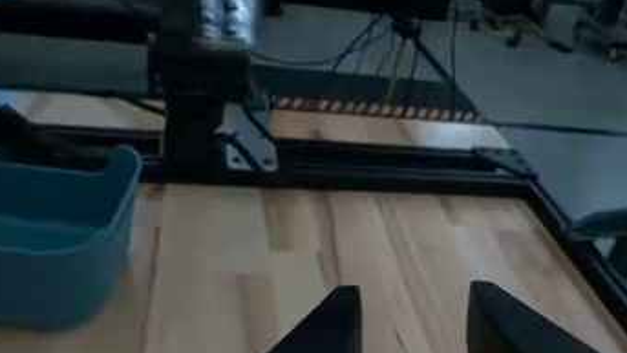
Estimate how far the spot at pixel (176, 125) lies from the spot at pixel (187, 280) in the physical scene. Report lengths in inches.
Answer: 6.9
How far away from the viewer does the spot at pixel (158, 64) sit in inches?
Answer: 20.4
Is the distance from the camera to the spot at pixel (479, 72) smaller than the distance from the camera to the spot at pixel (176, 125)? Yes or no?
Answer: No
For this image, determine the depth of the spot at pixel (399, 317). Report lengths in inches.
Answer: 18.3
How far away does the spot at pixel (187, 280) sit from the point where this was shot in inches?
Answer: 18.5
